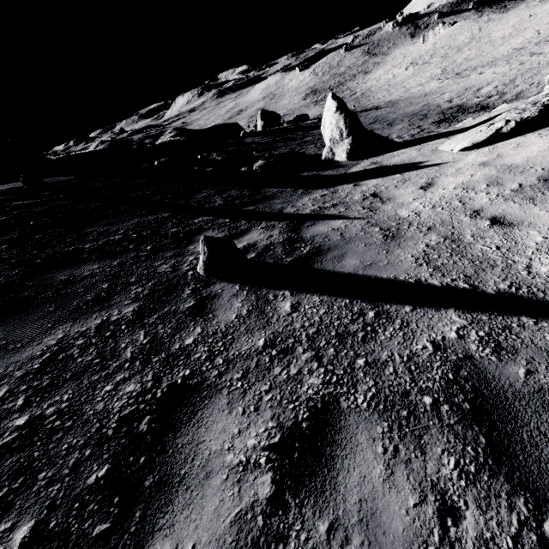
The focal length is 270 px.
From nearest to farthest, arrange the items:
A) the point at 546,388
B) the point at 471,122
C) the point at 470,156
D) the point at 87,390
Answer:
the point at 546,388 < the point at 87,390 < the point at 470,156 < the point at 471,122

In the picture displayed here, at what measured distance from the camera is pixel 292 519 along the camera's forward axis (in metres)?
1.41

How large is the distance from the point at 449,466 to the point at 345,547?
2.34ft

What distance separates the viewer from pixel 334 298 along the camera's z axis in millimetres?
3012

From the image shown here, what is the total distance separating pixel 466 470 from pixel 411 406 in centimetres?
42

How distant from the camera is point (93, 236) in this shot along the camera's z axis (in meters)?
5.65

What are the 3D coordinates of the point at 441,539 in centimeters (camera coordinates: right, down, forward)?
(77, 123, 127)

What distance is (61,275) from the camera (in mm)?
4156

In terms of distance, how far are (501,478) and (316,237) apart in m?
3.61

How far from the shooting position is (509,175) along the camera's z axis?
4.71 m

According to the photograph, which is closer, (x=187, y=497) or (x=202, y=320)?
(x=187, y=497)

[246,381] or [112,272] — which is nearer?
[246,381]

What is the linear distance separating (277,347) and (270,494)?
3.66ft

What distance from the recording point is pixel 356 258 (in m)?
3.75

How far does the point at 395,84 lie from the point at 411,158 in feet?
210

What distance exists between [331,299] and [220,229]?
3404mm

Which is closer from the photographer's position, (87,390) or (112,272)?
(87,390)

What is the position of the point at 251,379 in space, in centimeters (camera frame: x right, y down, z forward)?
(-18, 85, 221)

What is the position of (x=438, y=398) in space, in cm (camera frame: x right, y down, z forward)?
(112, 84, 186)

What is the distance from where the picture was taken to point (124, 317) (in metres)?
3.17

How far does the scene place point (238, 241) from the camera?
4.95 metres

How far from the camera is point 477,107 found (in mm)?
20141

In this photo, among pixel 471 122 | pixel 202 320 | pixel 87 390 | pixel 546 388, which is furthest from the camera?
pixel 471 122
